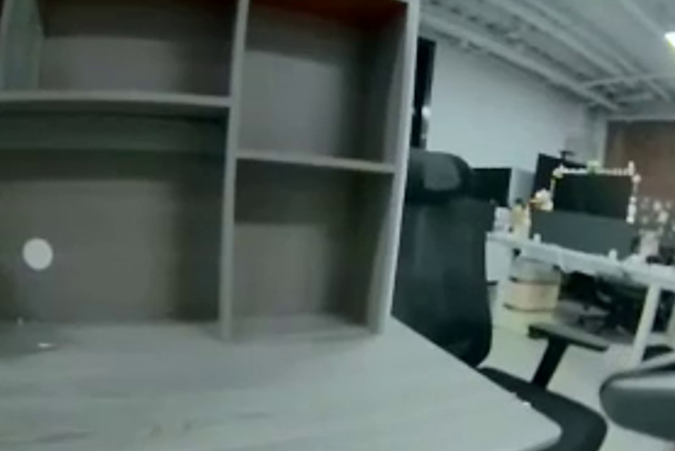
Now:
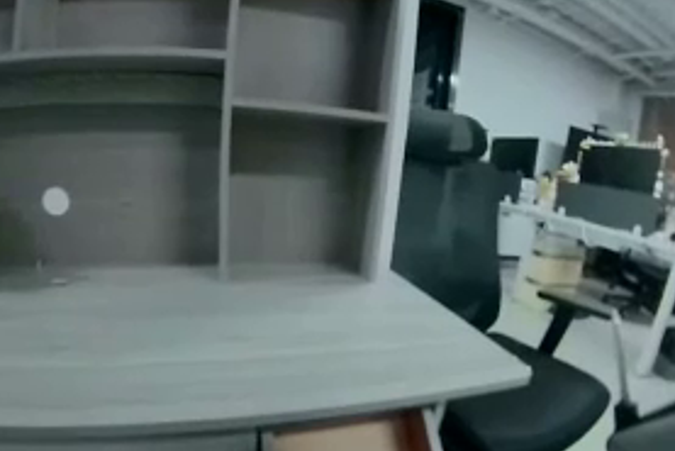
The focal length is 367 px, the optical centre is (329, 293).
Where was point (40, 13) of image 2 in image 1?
[23, 49]
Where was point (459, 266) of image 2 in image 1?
[451, 306]
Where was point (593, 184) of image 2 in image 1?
[567, 210]
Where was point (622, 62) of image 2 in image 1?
[587, 89]
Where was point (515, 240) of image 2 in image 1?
[492, 267]
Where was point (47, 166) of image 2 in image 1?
[29, 216]
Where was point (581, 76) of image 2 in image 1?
[547, 104]
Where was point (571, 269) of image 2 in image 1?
[548, 293]
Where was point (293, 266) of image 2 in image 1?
[295, 319]
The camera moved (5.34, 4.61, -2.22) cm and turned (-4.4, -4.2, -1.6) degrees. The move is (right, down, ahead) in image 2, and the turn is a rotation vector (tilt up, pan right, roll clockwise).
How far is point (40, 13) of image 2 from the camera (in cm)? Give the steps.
Match in image 1: (23, 49)
Lens distortion: too large to triangulate
Estimated depth ≈ 39.0 cm
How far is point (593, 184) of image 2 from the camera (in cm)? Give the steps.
Match in image 1: (567, 210)
Lens distortion: too large to triangulate
Estimated depth ≈ 208.2 cm
